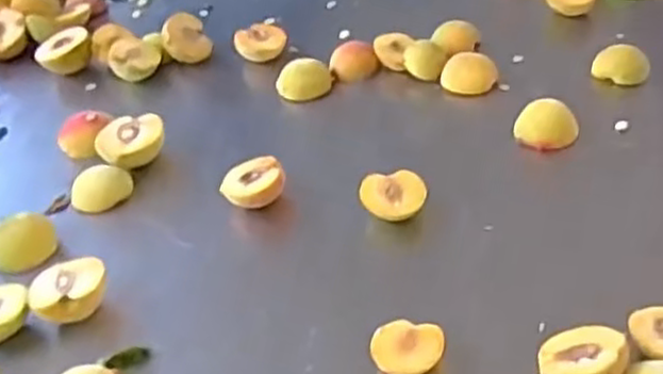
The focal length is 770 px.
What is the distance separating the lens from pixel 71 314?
66.3 centimetres

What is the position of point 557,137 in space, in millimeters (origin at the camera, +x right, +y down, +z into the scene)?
(228, -50, 769)

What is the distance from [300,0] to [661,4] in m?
0.50

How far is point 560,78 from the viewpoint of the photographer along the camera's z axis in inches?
34.52

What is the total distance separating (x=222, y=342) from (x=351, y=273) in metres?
0.12

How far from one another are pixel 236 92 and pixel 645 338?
0.60 metres

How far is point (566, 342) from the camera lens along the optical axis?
0.55 metres

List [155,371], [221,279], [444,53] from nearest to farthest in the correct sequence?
1. [155,371]
2. [221,279]
3. [444,53]

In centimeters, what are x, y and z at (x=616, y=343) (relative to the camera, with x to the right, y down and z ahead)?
(20.0, 11.0, 52.8)

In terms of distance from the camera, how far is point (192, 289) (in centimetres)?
70.4

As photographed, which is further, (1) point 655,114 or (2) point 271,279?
(1) point 655,114

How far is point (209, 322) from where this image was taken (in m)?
0.67

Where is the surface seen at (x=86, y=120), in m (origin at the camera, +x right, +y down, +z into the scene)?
(-0.269, -0.073, 0.880)

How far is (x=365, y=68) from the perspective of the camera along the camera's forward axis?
94.3cm

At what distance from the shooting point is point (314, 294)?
671mm

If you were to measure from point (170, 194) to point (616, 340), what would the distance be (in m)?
0.48

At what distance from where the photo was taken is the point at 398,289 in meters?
0.66

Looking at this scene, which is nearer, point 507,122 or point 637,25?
point 507,122

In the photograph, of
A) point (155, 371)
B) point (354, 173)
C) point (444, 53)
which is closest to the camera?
point (155, 371)

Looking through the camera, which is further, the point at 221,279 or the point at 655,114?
the point at 655,114

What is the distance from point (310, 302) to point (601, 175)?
0.30 m

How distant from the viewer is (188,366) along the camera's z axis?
2.067 ft

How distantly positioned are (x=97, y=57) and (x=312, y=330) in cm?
55.0
